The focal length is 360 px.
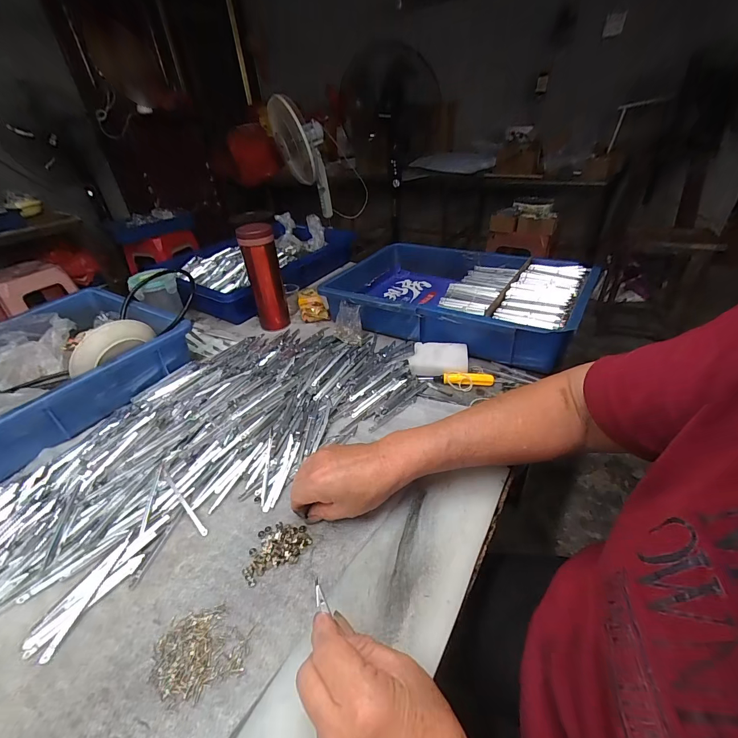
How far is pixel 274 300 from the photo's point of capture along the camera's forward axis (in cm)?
66.1

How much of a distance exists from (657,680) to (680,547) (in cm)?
6.9

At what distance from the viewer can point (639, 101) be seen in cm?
131.1

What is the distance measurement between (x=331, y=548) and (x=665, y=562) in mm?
245

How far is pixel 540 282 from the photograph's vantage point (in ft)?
1.919

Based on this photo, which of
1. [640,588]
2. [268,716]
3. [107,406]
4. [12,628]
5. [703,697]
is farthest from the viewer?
[107,406]

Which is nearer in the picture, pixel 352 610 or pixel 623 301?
pixel 352 610

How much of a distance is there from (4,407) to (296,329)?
403mm

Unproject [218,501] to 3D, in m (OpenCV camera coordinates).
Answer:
(-0.159, 0.140, 0.376)

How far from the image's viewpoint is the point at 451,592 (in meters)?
0.287

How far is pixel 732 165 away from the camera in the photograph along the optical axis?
4.222 feet

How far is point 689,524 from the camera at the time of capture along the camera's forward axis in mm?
193

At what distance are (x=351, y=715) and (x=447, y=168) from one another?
6.341 ft

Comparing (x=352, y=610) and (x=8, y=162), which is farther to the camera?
(x=8, y=162)

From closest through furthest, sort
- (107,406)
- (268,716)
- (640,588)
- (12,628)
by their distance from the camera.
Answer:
(640,588)
(268,716)
(12,628)
(107,406)

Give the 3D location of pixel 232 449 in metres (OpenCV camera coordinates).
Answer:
(-0.157, 0.092, 0.407)

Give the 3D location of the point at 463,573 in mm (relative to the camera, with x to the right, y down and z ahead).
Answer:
(79, 171, 298)

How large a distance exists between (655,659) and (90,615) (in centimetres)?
40.0

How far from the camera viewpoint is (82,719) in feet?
0.798

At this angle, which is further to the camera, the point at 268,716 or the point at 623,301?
the point at 623,301

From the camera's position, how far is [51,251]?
5.366 feet

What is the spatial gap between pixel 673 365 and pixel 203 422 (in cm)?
45.7

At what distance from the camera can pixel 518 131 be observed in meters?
1.571
